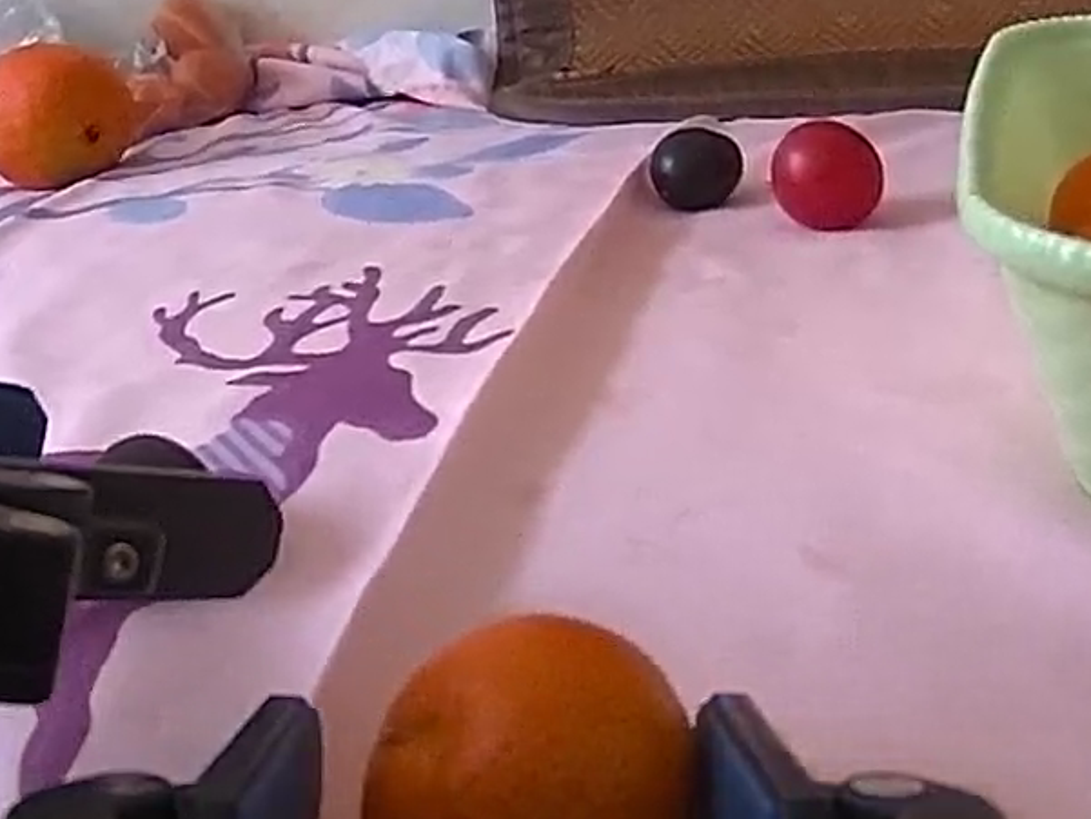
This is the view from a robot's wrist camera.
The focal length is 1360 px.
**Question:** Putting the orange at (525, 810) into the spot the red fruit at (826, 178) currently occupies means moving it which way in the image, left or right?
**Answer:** Right.

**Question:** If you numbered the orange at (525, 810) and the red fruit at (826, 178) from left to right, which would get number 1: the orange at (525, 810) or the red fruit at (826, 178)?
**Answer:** The orange.

